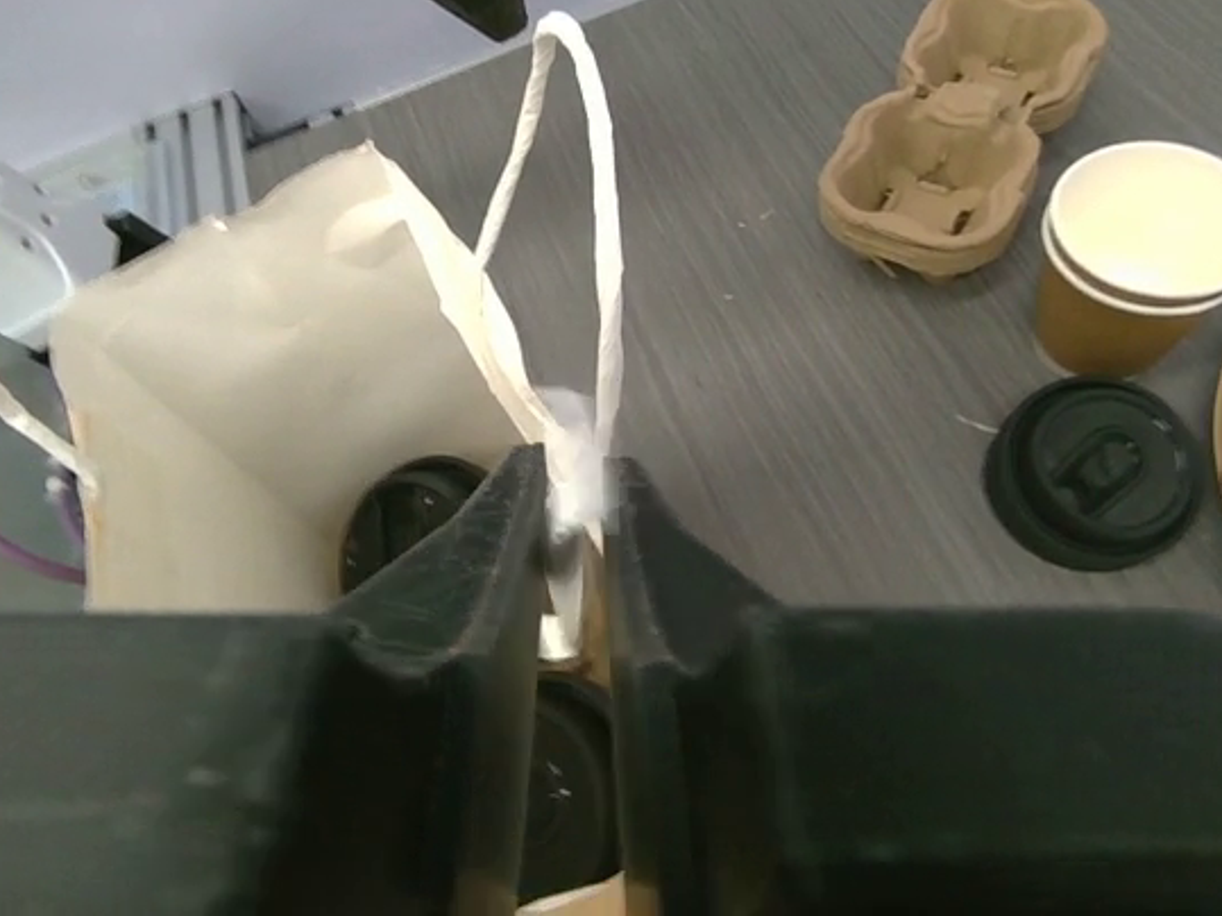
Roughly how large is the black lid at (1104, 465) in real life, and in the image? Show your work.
Real span: about 9.2 cm
Opposite edges: (1024, 546), (1167, 403)
Apparent span = sqrt((1167 - 1024)^2 + (546 - 403)^2) = 202 px
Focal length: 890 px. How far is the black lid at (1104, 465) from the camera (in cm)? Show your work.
Distance from the camera = focal length * real span / apparent span = 890 * 9.2 / 202 = 40.5 cm
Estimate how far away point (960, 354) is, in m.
0.491
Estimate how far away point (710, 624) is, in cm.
7.8
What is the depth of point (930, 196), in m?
0.521
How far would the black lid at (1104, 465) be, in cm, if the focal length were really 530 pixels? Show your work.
Distance from the camera = focal length * real span / apparent span = 530 * 9.2 / 202 = 24.1 cm
